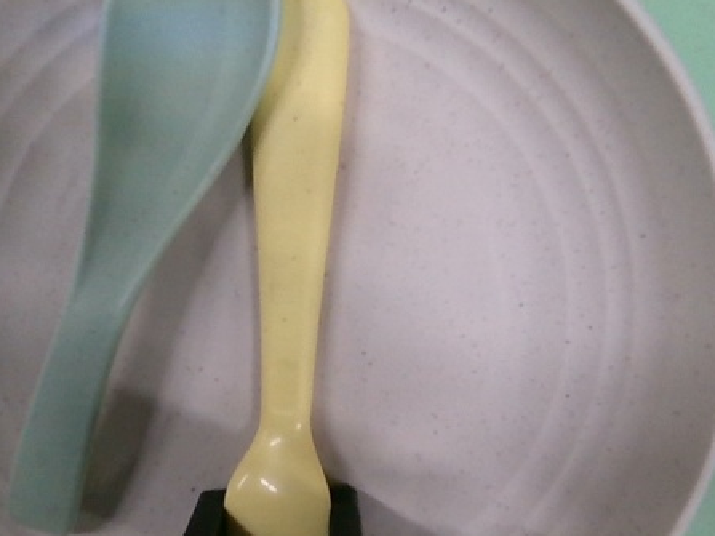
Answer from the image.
At what distance from the camera does the spot at x=416, y=202 appear?
A. 14.8cm B. 26.5cm
A
What's the camera depth reading for the spot at x=573, y=453?
A. 8.6cm B. 15.5cm
B
Now determine: the spot at x=162, y=0 or the spot at x=349, y=426, which is farther from the camera?
A. the spot at x=162, y=0 B. the spot at x=349, y=426
B
